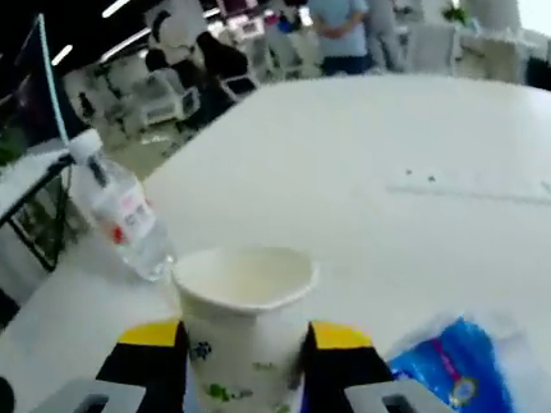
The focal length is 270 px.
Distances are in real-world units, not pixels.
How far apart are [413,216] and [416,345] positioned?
0.17 m

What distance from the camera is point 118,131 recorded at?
139.27 inches

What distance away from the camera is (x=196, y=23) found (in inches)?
166.17

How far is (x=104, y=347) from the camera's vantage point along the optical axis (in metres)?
0.21

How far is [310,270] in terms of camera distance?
0.10 metres

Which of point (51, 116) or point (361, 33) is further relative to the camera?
point (361, 33)

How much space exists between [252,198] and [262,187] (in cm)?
2.8

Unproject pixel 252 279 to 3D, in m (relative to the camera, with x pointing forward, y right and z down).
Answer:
(0.089, -0.007, 0.025)

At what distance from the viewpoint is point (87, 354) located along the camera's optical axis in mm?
204

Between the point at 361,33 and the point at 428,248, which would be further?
the point at 361,33

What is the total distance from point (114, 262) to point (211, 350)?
0.31 m

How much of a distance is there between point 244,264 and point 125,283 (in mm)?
263

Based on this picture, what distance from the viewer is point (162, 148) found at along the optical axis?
9.741 ft

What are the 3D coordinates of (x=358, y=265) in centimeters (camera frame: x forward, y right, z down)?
(24.6, 8.0, 5.6)

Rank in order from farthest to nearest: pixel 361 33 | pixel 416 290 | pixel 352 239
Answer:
pixel 361 33 → pixel 352 239 → pixel 416 290

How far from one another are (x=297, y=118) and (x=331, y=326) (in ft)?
1.78

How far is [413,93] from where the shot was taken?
1.889ft

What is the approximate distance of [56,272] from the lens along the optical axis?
1.066ft

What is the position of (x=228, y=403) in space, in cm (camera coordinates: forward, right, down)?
(8.4, -1.6, 7.7)

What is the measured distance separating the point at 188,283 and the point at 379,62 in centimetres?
253.6

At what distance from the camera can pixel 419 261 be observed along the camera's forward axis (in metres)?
0.23

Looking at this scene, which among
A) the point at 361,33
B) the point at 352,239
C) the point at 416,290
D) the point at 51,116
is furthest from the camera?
the point at 361,33

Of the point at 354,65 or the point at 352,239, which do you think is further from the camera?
the point at 354,65
